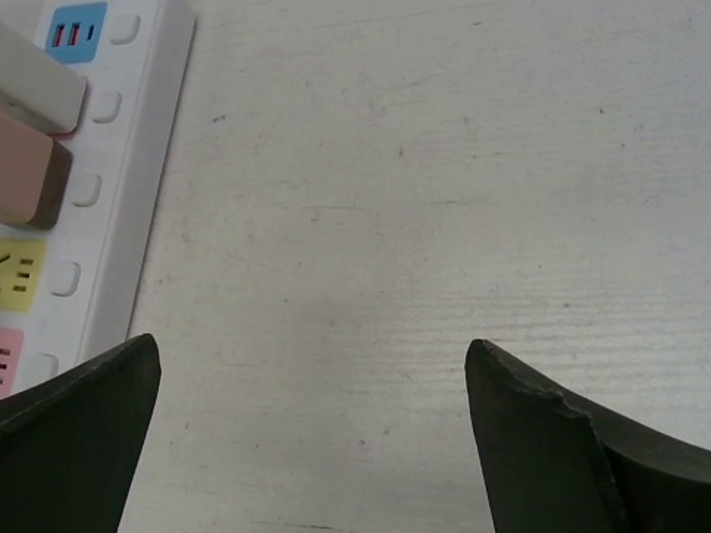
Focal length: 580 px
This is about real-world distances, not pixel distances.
distance the spot at pixel 284,198 and the spot at pixel 463,464

5.4 in

Estimate how far from the lens the spot at pixel 254,314 is.

9.9 in

how far is it the spot at pixel 254,314 to the spot at pixel 132,281

2.5 in

Guess how far the spot at pixel 72,329 is from the lens.

9.5 in

How far back from the lens is the spot at pixel 463,464?

8.4 in

Checking: how far is the spot at pixel 284,198 from my camera right now?

10.4 in

the depth at the spot at pixel 132,281?

10.4 in

